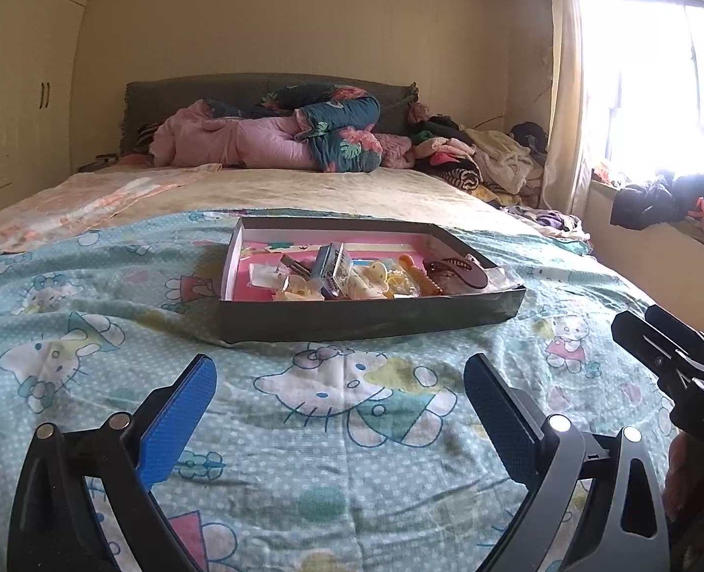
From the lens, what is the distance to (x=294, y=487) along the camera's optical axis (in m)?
0.127

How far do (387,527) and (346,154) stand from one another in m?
1.278

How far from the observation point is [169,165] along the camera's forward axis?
1.249 metres

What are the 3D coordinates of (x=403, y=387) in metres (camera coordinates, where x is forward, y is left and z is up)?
(0.202, -0.036, -0.071)

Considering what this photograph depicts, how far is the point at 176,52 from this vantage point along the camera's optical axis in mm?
1503

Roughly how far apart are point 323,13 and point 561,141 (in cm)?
192.8

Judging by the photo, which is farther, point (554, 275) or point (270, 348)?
point (554, 275)

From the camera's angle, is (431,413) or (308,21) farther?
(308,21)

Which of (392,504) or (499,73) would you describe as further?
(499,73)

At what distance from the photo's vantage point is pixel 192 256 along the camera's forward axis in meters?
0.336

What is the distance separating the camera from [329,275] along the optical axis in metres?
0.271

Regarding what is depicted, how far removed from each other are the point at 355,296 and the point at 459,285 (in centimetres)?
10.8

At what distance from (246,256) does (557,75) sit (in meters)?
2.260

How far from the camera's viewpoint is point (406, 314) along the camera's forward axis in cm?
25.1

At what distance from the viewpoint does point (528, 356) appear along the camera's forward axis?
0.235m

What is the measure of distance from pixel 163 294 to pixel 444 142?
1.742m

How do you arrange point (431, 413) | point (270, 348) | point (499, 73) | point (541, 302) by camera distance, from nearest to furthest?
point (431, 413) → point (270, 348) → point (541, 302) → point (499, 73)

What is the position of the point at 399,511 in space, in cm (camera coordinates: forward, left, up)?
(12.2, -2.5, -11.4)

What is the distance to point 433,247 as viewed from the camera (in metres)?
0.471

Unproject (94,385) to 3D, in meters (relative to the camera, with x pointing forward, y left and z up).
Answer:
(0.143, 0.172, -0.070)

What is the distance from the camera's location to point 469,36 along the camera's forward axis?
72.07 inches

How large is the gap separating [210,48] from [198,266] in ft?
7.545

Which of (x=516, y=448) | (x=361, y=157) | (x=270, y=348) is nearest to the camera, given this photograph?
(x=516, y=448)
